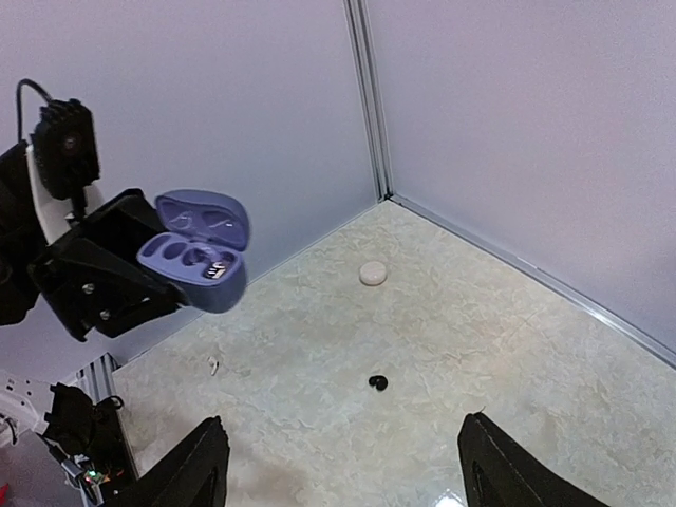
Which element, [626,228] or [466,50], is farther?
[466,50]

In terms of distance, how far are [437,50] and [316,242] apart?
0.45 metres

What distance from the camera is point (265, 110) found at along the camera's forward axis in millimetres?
607

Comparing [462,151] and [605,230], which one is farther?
[462,151]

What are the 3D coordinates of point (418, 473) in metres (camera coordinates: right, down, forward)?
(0.097, 0.272, 0.378)

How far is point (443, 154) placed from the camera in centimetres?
65.5

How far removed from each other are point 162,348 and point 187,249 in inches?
21.42

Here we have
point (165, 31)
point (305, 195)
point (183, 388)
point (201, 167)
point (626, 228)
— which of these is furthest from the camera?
point (305, 195)

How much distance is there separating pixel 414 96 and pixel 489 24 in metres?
0.23

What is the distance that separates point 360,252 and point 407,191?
8.55 inches

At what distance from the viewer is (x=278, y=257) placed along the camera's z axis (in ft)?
2.54

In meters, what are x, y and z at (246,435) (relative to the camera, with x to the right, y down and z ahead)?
(-0.132, 0.261, 0.456)

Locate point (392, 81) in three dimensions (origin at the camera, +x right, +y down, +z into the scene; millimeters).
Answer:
(105, -336, 654)

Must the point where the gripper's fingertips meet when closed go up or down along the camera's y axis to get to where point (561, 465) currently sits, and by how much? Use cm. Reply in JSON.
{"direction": "down", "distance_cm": 21.3}

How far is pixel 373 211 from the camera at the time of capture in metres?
0.80

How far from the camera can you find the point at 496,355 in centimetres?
47.8

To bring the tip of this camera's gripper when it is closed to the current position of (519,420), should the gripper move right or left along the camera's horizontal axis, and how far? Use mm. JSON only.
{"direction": "right", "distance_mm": 234}

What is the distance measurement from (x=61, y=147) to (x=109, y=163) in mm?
390

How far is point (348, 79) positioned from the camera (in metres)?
0.68

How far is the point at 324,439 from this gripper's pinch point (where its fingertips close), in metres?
0.40

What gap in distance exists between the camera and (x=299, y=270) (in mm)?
697

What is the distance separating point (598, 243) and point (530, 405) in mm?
265

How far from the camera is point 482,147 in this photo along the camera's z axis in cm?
56.6

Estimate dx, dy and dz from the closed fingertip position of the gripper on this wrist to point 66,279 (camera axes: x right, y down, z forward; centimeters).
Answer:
(-16.0, -3.7, 7.4)

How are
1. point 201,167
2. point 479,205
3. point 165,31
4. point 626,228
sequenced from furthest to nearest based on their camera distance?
point 479,205, point 201,167, point 165,31, point 626,228

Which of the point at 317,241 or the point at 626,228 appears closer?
the point at 626,228

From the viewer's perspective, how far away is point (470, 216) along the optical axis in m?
0.68
